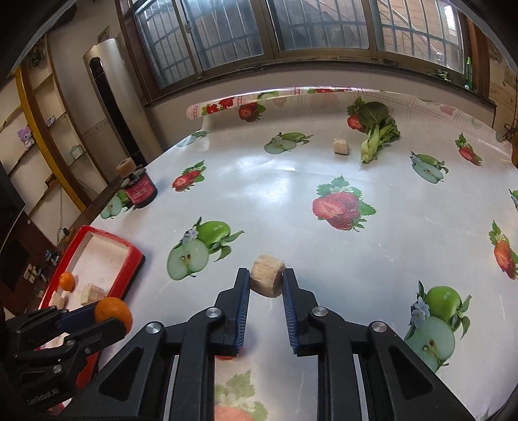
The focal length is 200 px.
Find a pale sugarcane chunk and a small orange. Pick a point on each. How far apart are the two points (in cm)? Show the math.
Pale sugarcane chunk: pixel (267, 269), depth ≈ 12.1 cm
Small orange: pixel (108, 307), depth ≈ 10.8 cm
Gap in the image plane ≈ 12.6 cm
Depth gap = 12.1 - 10.8 = 1.3 cm
Distance = √(gap in the image plane² + depth gap²) = √(12.6² + 1.3²) = 12.7 cm
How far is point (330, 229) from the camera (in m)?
0.204
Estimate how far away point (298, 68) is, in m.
0.880
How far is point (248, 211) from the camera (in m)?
0.250
